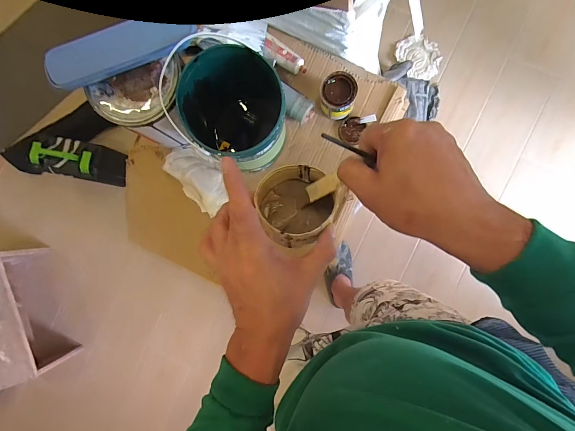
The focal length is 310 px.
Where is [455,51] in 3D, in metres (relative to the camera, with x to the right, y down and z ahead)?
(0.644, -0.631, 1.200)

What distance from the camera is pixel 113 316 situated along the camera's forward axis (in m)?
1.425

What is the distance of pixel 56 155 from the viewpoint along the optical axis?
3.364ft

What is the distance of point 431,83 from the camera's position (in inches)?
47.30

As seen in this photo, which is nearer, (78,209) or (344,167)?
(344,167)

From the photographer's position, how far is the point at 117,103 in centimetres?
49.8

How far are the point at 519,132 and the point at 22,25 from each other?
1981 millimetres

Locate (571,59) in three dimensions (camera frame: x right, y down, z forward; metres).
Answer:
(1.057, -0.579, 1.164)

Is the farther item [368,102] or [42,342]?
[42,342]

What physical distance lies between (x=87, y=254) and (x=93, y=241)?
6.1 centimetres

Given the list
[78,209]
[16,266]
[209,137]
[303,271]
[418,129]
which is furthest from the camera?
[78,209]

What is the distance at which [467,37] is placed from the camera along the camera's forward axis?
1195 mm

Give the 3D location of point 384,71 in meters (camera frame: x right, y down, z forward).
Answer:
(0.374, -0.559, 1.212)

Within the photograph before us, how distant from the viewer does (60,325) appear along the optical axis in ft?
4.312

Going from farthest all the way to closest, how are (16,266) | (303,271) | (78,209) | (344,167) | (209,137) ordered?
(78,209) → (16,266) → (209,137) → (303,271) → (344,167)

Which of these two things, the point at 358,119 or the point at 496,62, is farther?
the point at 496,62

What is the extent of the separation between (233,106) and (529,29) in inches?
49.16

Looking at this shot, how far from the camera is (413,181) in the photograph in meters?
0.226

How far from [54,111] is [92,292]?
0.782 metres

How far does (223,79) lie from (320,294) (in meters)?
0.893

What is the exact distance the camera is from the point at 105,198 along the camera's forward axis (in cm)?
128.8

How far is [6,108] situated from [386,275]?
1659 millimetres

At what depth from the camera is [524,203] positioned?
1.225 meters
